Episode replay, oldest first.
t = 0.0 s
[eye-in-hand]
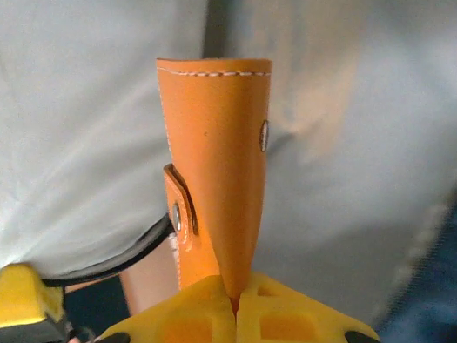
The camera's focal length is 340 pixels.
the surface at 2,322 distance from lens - 20.3 centimeters.
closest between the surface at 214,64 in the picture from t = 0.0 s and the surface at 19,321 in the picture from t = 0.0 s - The surface at 214,64 in the picture from t = 0.0 s.
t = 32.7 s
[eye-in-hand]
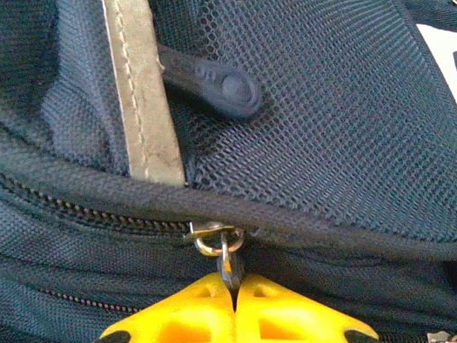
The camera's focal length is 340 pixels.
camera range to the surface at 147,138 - 7.0 centimeters.
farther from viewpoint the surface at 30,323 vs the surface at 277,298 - The surface at 30,323.
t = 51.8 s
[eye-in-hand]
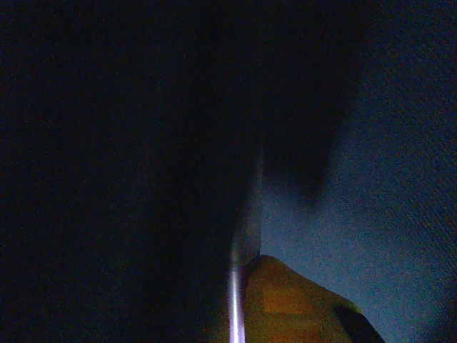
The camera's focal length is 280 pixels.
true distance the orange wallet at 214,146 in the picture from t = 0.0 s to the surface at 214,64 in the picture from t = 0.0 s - 1.7 centimeters.
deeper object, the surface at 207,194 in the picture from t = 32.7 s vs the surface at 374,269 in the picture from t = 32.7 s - The surface at 374,269 in the picture from t = 32.7 s.
